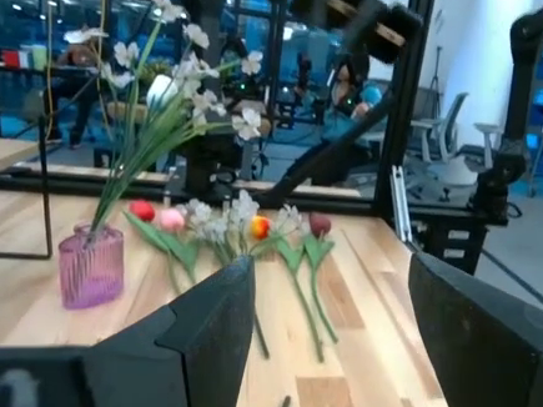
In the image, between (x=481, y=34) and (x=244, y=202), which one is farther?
(x=481, y=34)

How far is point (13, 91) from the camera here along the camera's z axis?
13.627 feet

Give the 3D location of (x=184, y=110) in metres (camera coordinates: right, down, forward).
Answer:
(-0.096, -0.104, 0.457)

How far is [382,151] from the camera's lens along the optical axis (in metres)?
0.780

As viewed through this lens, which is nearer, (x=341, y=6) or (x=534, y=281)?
(x=341, y=6)

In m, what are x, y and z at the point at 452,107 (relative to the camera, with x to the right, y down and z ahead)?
(1.819, -0.960, 3.924)

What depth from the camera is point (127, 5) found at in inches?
164.13

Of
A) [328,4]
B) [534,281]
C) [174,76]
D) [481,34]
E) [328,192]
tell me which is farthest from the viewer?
[481,34]

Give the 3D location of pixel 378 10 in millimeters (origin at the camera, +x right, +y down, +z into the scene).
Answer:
(114, -205, 419)

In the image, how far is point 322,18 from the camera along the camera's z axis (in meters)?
0.408

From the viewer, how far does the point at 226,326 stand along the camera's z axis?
77mm

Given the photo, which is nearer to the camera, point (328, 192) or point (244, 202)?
point (244, 202)

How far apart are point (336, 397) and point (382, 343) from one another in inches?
3.95

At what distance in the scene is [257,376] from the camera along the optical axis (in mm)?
362

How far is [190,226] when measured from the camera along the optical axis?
0.633 metres

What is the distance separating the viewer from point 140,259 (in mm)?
547

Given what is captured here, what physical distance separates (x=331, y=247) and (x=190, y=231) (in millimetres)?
217

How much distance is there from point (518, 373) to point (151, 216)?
2.066 feet

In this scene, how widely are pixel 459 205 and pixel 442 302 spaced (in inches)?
34.61

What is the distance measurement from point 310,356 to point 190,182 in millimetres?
453

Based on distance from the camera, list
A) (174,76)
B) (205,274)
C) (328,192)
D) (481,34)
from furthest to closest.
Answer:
(481,34) > (328,192) > (205,274) > (174,76)

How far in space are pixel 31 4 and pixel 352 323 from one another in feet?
16.030

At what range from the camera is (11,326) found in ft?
1.306
